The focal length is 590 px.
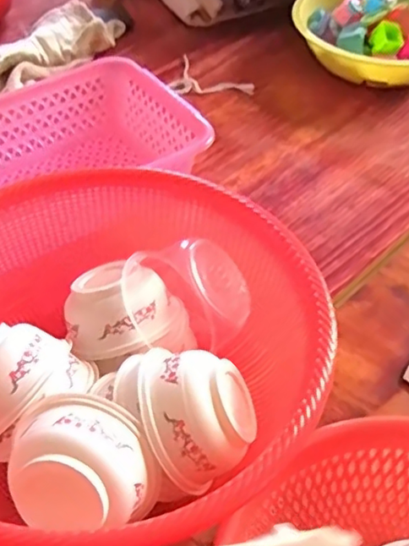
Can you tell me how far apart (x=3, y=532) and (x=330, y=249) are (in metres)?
0.459

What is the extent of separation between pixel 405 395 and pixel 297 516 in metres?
0.171

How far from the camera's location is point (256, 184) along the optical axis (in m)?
0.732

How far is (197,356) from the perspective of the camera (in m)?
0.428

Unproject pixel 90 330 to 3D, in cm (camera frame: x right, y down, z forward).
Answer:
(-9.6, 5.0, 48.7)

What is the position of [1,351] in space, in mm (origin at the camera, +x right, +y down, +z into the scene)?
(-153, 59, 425)

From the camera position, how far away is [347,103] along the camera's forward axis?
85.6cm

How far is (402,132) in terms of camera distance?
81.1 cm

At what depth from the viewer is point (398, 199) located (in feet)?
2.365

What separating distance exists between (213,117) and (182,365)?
1.605ft

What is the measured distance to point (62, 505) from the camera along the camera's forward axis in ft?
1.154

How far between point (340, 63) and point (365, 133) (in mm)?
104

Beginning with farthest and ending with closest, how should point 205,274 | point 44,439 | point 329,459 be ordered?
point 205,274
point 329,459
point 44,439

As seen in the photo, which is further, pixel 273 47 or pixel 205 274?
pixel 273 47

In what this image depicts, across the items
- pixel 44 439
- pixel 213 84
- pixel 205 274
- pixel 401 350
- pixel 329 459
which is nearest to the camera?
pixel 44 439

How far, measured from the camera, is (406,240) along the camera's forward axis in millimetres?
670

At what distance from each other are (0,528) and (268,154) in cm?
58.1

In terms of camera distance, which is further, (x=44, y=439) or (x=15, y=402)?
(x=15, y=402)

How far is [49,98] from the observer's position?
0.736 m

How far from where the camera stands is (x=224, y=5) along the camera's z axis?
3.139 feet

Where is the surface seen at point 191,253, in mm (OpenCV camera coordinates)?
(-12, -13, 480)

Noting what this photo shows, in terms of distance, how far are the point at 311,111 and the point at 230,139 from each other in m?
0.125

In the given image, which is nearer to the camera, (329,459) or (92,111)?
(329,459)
